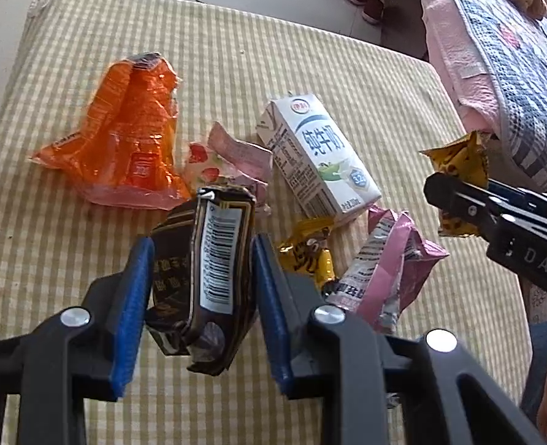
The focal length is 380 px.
Give the depth of the surface at (197, 348) relative to the camera. Measure in cm.
about 10.6 cm
Identify the one closer to the camera: the surface at (35, 134) or the surface at (504, 274).
the surface at (35, 134)
What's the 3D distance the surface at (9, 213) to the surface at (409, 137), in cm?
about 40.4 cm
